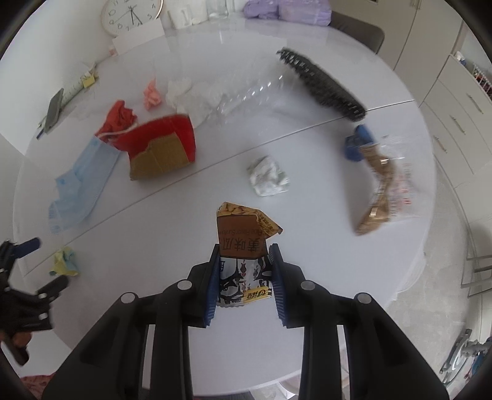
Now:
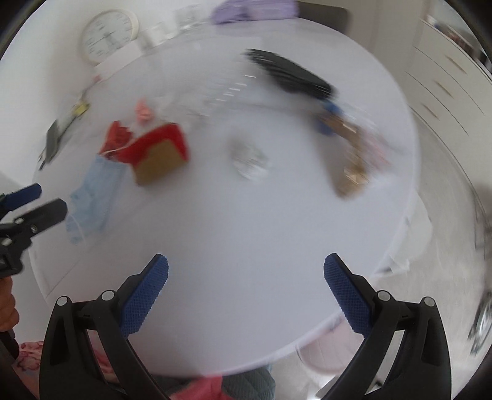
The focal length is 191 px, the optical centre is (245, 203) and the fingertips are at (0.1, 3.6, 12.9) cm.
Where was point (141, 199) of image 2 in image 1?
[133, 194]
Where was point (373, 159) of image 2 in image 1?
[396, 195]
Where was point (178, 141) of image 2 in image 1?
[186, 136]
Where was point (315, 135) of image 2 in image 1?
[339, 159]
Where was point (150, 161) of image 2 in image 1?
[150, 154]
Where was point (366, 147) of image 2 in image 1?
[392, 182]
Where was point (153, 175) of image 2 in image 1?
[151, 170]
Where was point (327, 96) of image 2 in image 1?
[359, 118]
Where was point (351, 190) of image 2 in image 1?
[369, 225]
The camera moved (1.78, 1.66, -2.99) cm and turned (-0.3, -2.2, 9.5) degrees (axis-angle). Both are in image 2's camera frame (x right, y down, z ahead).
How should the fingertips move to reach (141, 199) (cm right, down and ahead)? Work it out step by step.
In image 1: (133, 194)
Lens distortion: too large to triangulate
Estimated depth ≈ 24.0 cm
Right of the camera ≈ -14.7 cm
Down from the camera ≈ -0.6 cm
From the fingertips = (right, down, depth) − fingertips = (-14.7, -0.6, 24.0) − (0.1, 3.6, 12.9) = (-14.8, -4.2, 11.1) cm
Is that point where the fingertips would close? no
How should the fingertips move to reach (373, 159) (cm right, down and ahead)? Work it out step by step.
In image 1: (396, 195)
Lens distortion: too large to triangulate
Estimated depth ≈ 17.5 cm
Right of the camera ≈ 14.5 cm
Down from the camera ≈ -4.9 cm
From the fingertips = (right, down, depth) − fingertips = (14.5, -4.9, 17.5) − (0.1, 3.6, 12.9) = (14.4, -8.5, 4.6) cm
Is that point where the fingertips would close? no
